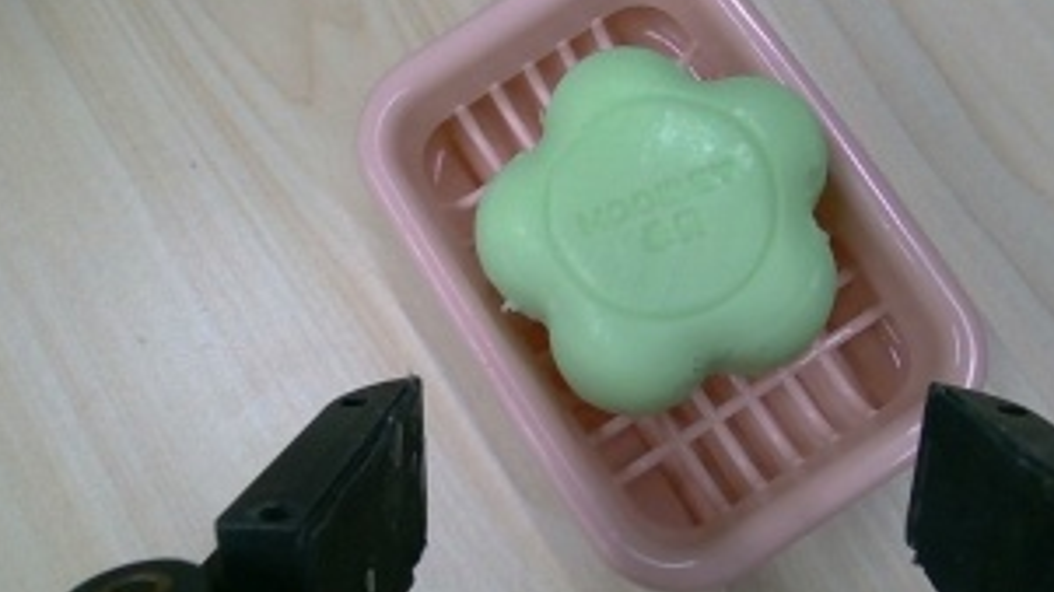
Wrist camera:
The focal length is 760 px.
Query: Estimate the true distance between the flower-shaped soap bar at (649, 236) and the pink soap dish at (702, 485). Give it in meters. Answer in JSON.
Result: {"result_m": 0.056}
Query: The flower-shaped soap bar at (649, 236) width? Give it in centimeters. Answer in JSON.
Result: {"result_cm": 5.7}
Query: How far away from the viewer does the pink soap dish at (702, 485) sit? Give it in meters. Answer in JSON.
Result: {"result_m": 0.156}
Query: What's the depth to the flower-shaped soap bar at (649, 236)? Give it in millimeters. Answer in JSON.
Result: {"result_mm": 128}
